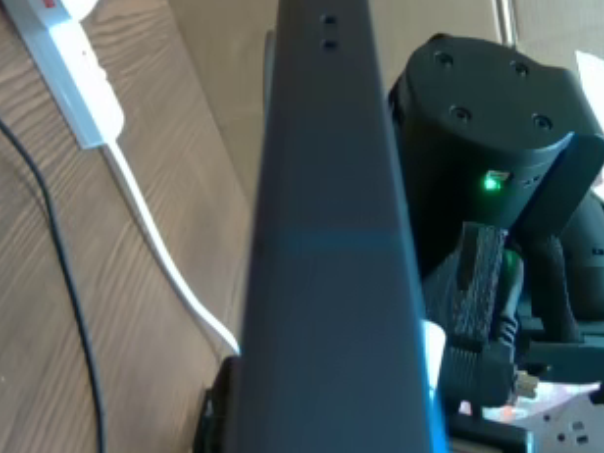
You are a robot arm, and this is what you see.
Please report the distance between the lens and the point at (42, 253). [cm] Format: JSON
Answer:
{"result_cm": 45.5}
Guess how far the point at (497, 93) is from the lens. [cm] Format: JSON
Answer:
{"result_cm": 20.7}
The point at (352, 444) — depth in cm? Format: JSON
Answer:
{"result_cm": 4.9}
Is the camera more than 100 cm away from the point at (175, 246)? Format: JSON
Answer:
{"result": false}
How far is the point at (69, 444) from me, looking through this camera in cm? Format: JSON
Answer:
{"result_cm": 42.9}
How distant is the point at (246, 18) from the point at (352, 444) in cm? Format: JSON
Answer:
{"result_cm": 87.5}
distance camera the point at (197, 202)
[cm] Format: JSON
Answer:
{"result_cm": 77.7}
